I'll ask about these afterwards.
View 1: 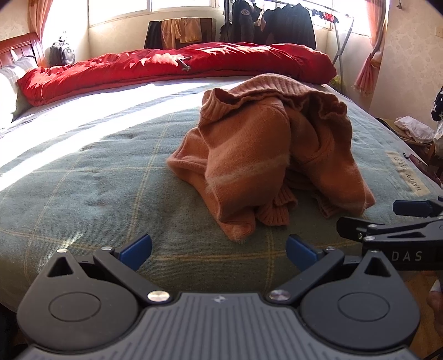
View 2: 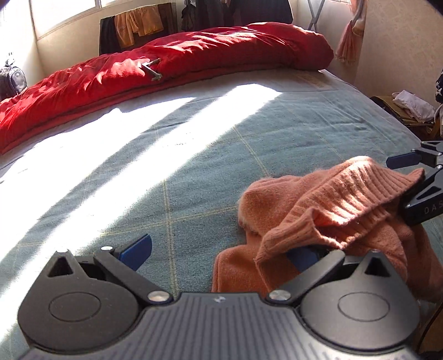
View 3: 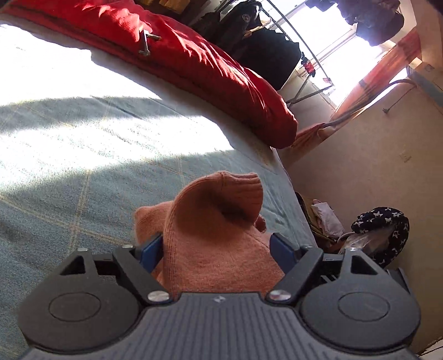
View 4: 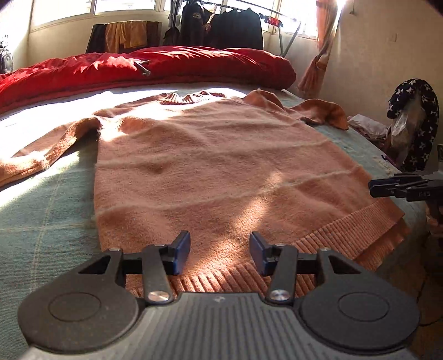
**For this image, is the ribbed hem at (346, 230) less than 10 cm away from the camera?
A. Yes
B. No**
B. No

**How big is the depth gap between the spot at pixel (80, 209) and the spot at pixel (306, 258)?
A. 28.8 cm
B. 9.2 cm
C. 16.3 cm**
B. 9.2 cm

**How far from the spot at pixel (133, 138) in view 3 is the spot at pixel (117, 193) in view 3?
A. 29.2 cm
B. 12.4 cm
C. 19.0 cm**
B. 12.4 cm

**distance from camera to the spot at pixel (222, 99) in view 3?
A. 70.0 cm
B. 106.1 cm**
A. 70.0 cm

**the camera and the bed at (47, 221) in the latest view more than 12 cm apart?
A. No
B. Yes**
B. Yes

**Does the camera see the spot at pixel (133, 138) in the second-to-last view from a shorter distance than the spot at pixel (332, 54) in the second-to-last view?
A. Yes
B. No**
A. Yes

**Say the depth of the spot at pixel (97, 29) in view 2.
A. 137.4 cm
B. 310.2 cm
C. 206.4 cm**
A. 137.4 cm

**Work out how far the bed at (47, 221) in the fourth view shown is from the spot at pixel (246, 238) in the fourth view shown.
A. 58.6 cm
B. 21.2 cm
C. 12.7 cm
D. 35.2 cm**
B. 21.2 cm

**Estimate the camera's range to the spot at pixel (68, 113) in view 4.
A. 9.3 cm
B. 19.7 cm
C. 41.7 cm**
C. 41.7 cm

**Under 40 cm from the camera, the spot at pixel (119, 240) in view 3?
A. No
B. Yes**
B. Yes

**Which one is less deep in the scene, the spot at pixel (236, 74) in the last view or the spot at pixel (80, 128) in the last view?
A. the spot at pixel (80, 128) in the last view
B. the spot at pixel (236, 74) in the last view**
A. the spot at pixel (80, 128) in the last view

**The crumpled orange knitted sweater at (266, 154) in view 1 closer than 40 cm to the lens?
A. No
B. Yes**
B. Yes

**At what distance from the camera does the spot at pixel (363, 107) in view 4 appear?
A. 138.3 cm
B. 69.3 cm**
A. 138.3 cm

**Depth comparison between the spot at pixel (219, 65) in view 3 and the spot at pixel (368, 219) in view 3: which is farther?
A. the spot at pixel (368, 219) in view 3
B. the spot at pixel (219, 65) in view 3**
A. the spot at pixel (368, 219) in view 3

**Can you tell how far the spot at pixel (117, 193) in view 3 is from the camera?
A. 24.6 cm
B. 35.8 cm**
A. 24.6 cm

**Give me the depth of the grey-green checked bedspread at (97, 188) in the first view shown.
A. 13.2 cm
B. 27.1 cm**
B. 27.1 cm

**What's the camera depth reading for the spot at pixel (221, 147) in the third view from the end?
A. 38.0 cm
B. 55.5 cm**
A. 38.0 cm

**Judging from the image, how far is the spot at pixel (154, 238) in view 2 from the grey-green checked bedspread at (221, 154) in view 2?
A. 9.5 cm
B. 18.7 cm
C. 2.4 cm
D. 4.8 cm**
B. 18.7 cm

